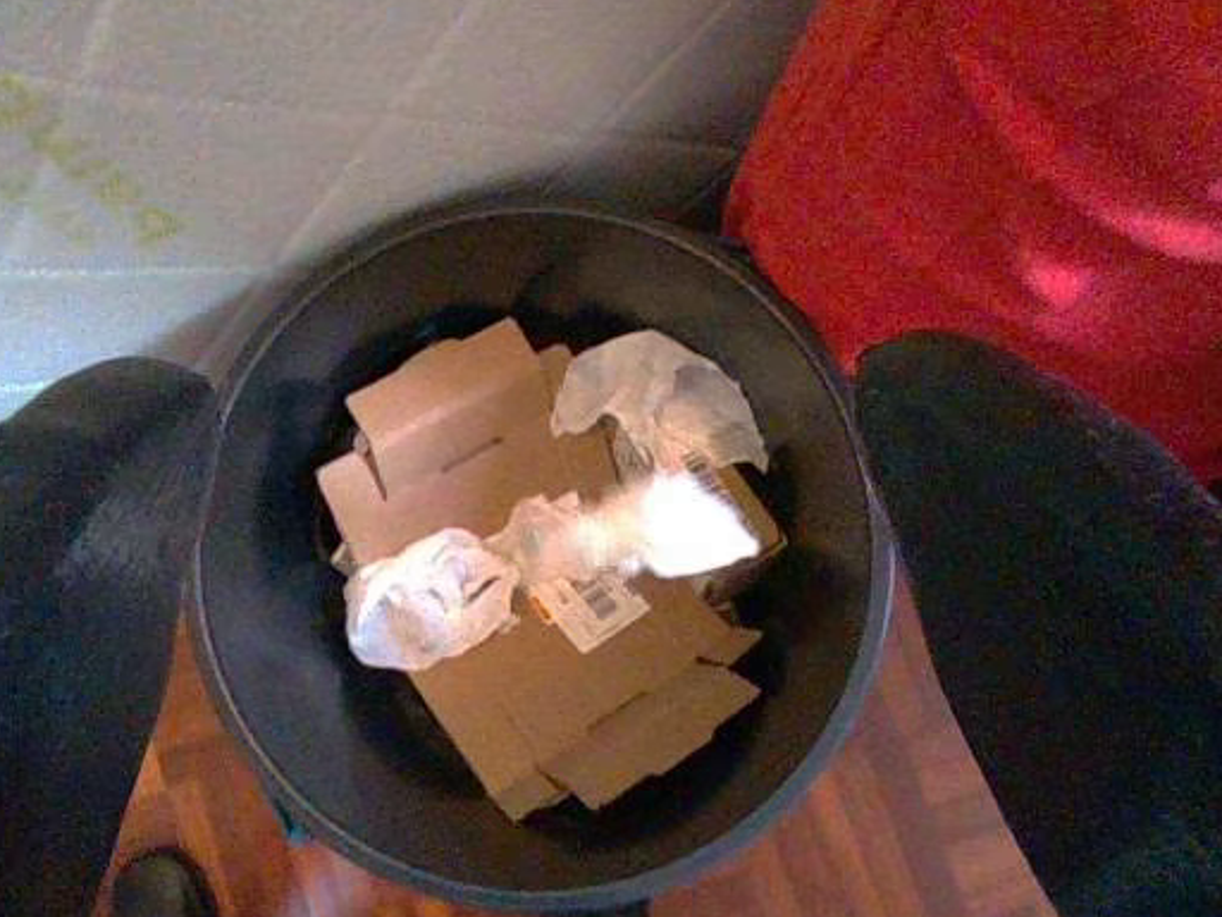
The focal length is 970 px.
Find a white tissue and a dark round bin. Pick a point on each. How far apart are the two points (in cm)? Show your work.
White tissue: pixel (674, 404), depth ≈ 47.3 cm
Dark round bin: pixel (344, 746), depth ≈ 43.9 cm
Offset across the image ≈ 22.0 cm
Depth offset = 47.3 - 43.9 = 3.4 cm
Total distance = sqrt(offset across the image^2 + depth offset^2) = sqrt(22.0^2 + 3.4^2) = 22.3 cm
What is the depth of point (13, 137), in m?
0.275
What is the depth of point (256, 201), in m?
0.360
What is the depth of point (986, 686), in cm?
8.2
